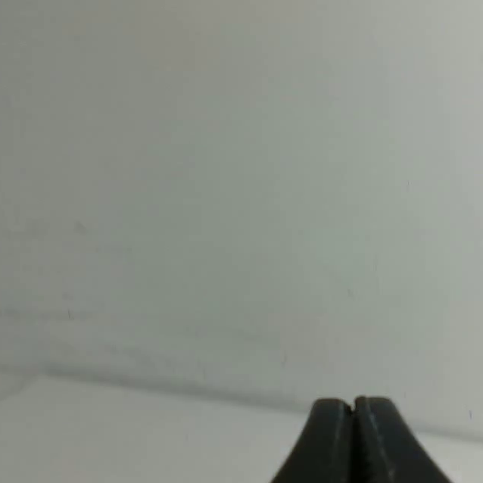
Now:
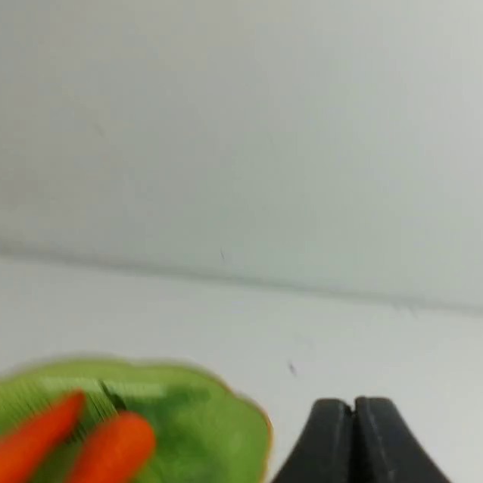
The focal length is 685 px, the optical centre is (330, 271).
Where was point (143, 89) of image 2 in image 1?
[441, 359]
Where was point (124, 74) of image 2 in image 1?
[426, 348]
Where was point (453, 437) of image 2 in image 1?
out of view
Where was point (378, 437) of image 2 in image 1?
on the gripper
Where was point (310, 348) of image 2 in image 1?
out of view
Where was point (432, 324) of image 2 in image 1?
out of view
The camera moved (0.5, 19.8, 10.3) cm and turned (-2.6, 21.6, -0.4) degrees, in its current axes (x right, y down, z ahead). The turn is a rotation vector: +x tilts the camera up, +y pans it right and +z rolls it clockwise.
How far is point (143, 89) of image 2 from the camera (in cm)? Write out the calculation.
Same point in image 1: (441, 359)
Lens distortion: small
Corrected for the turn = (441, 359) rotated by (2.6, -21.6, 0.4) degrees = (179, 328)
Parallax in y = 328 - 89 = 239 px
Pixels from centre = 328 - 271 = 57 px
Depth = (focal length * move down - pixels from centre * move ahead) / parallax = (685 * 19.8 - 57 * 10.3) / 239 = (13563 - 587.1) / 239 = 12975.9 / 239 = 54.3 cm
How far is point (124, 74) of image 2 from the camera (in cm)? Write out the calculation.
Same point in image 1: (426, 348)
Lens distortion: small
Corrected for the turn = (426, 348) rotated by (2.6, -21.6, 0.4) degrees = (164, 317)
Parallax in y = 317 - 74 = 243 px
Pixels from centre = 317 - 271 = 46 px
Depth = (focal length * move down - pixels from centre * move ahead) / parallax = (685 * 19.8 - 46 * 10.3) / 243 = (13563 - 473.8) / 243 = 13089.2 / 243 = 53.9 cm
